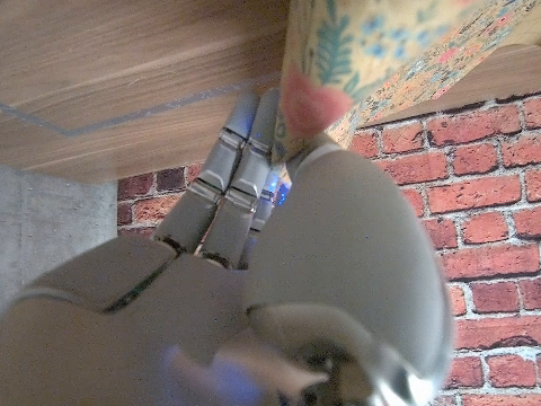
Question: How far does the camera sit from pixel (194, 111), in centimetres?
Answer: 42.6 centimeters

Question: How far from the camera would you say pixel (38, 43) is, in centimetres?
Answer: 27.2 centimeters

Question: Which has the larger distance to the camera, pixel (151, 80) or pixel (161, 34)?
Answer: Pixel (151, 80)

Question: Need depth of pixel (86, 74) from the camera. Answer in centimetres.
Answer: 32.1 centimeters

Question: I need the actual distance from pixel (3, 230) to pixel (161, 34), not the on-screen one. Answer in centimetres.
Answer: 54.2 centimeters

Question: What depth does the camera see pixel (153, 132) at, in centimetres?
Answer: 48.2 centimeters

